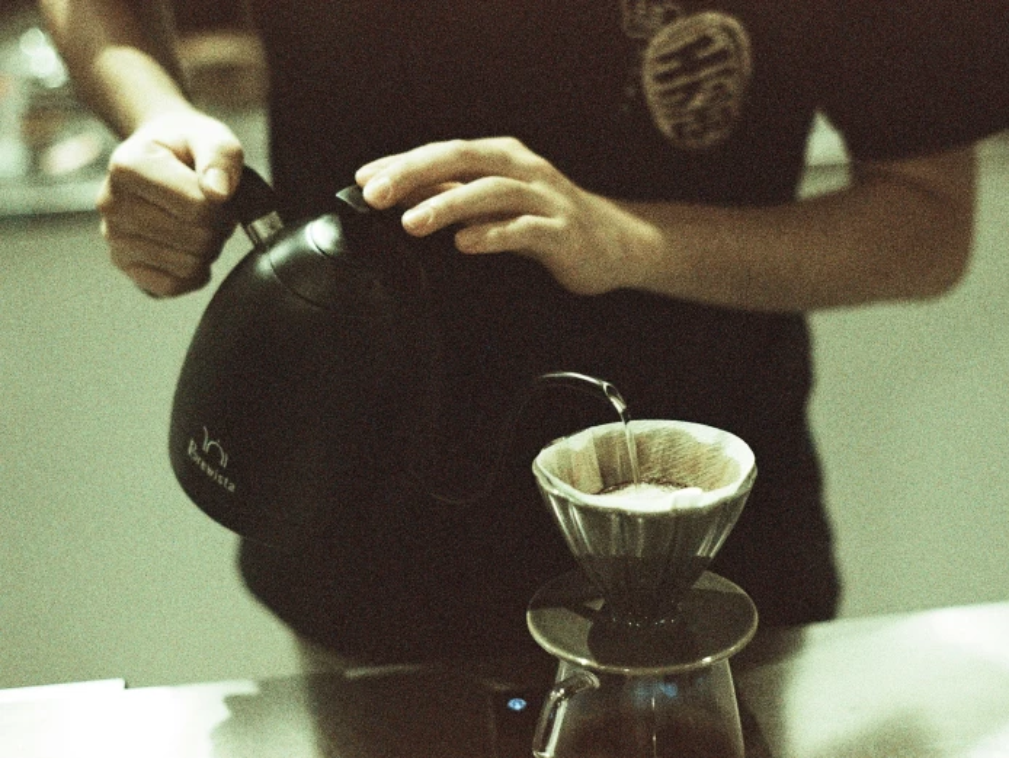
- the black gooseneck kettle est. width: 19 centimetres.
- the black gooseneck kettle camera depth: 95 centimetres.
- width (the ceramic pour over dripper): 10 centimetres.
